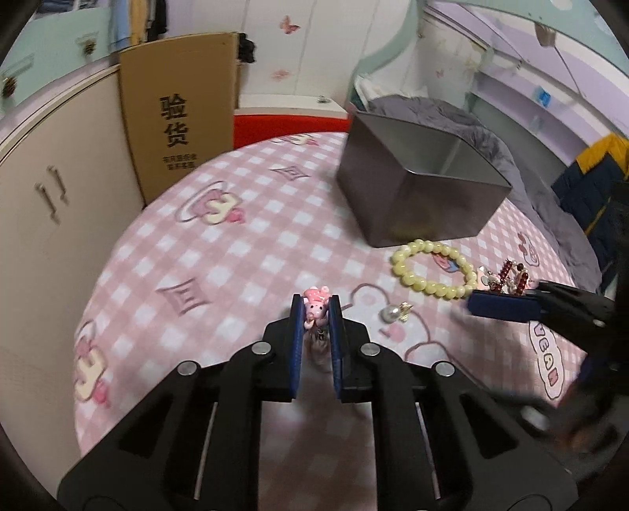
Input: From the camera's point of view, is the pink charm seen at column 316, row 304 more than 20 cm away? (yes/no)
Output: No
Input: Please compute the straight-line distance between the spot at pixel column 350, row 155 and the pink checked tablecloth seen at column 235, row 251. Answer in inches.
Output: ~4.7 in
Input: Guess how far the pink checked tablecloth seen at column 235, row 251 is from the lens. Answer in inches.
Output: ~6.0 in
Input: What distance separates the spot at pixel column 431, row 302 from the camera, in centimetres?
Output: ~15.4 cm
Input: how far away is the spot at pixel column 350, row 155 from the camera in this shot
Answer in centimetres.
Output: ~19.2 cm
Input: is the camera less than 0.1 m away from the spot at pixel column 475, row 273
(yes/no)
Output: No
